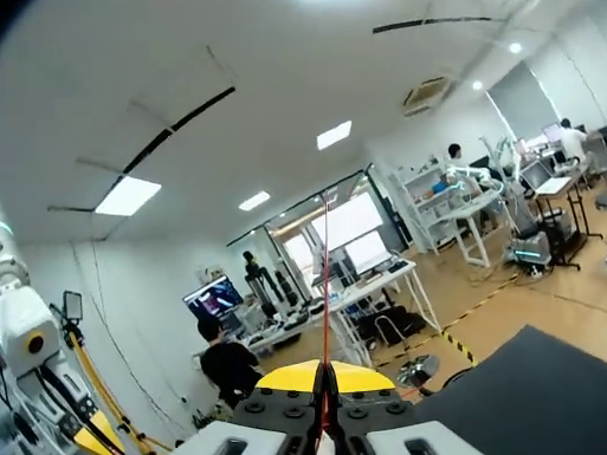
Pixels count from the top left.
Looking at this photo, what's the depth of pixel x=439, y=348? Answer: 1.70 m
Checking: how far is pixel x=150, y=285 from my camera right now? Answer: 2.97 m
Distance, pixel x=304, y=352 to pixel x=239, y=138? Answer: 2.92 m
Less than 1 m from the camera: is that where pixel x=170, y=388 is? (yes/no) Answer: no
